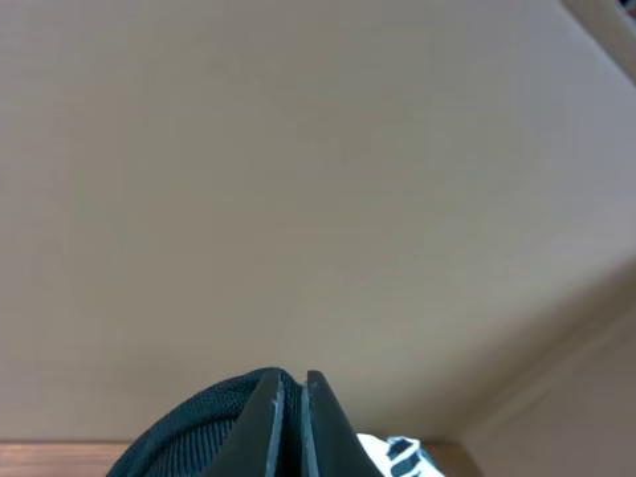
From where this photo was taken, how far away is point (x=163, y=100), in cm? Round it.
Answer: Around 36 centimetres
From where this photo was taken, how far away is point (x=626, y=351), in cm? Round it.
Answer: Around 83 centimetres
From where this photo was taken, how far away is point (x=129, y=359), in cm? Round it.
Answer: Around 52 centimetres
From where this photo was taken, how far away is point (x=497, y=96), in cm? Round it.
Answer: Around 46 centimetres
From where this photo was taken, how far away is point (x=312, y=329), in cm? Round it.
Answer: Around 60 centimetres
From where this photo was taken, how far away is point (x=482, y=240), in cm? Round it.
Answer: Around 60 centimetres
